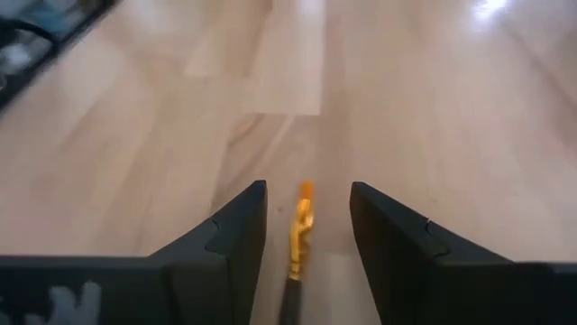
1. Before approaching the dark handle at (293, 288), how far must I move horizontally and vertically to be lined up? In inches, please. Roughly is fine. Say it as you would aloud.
zero inches to the left, one inch down
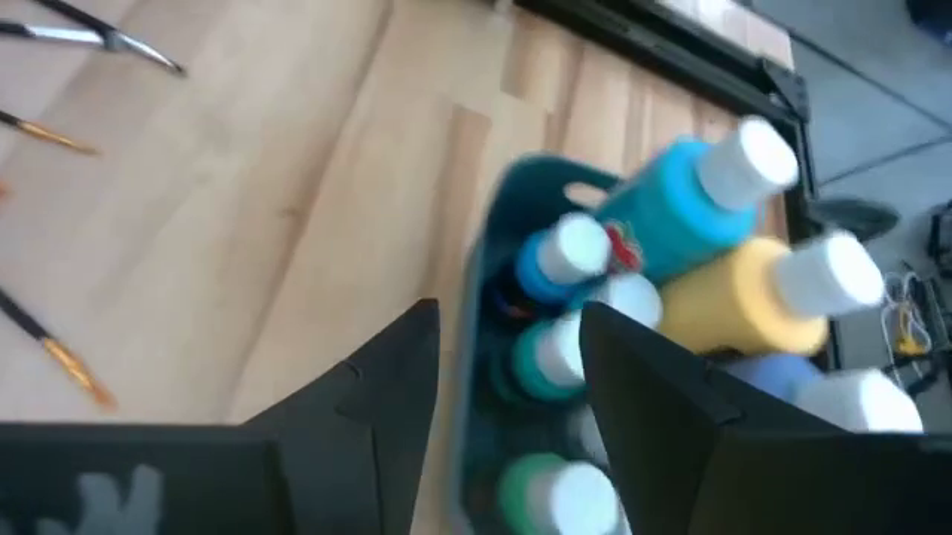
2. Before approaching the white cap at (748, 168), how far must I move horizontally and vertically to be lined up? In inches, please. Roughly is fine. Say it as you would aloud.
three inches to the right, one inch up
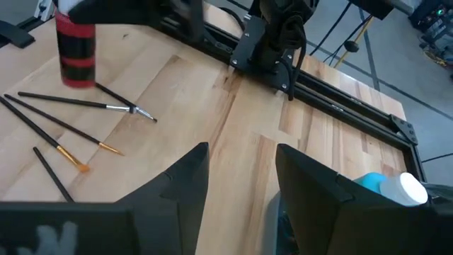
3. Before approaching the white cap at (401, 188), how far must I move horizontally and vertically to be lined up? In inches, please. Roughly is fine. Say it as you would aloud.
six inches to the right, two inches down
